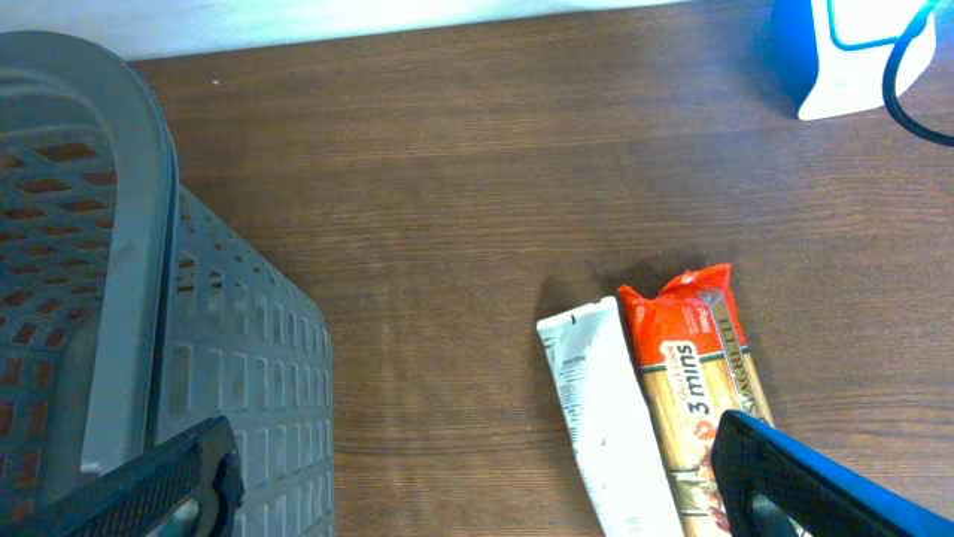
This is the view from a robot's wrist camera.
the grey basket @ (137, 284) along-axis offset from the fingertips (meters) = 0.06
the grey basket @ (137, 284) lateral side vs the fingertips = left
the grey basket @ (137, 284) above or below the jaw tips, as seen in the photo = above
